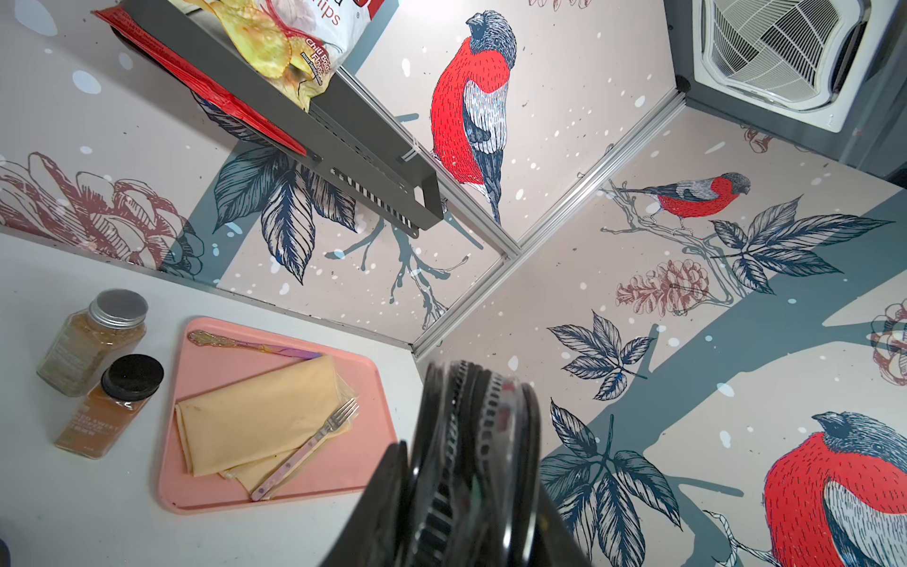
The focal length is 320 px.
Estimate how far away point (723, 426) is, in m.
0.550
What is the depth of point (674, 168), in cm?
73.3
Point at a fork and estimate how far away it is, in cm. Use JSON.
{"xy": [345, 412], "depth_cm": 58.6}
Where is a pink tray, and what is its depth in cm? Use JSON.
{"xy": [338, 471], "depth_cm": 51.7}
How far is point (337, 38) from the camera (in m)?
0.365
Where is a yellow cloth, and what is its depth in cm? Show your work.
Pixel: (247, 422)
Edges: (183, 447), (340, 397)
Span in the image = √((340 − 183)² + (447 − 397)²) = 165 px
True span ≈ 24.6 cm
Distance = focal length × true span ÷ span in the image = 320 × 24.6 ÷ 165 = 47.7 cm
